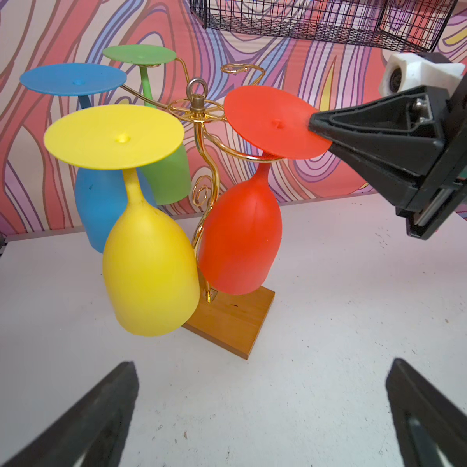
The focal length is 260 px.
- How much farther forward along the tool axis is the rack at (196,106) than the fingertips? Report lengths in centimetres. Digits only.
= 21.3
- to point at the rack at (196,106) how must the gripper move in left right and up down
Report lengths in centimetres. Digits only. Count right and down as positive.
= -5.6, -7.4
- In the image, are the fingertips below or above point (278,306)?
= below
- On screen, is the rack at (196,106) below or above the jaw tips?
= above
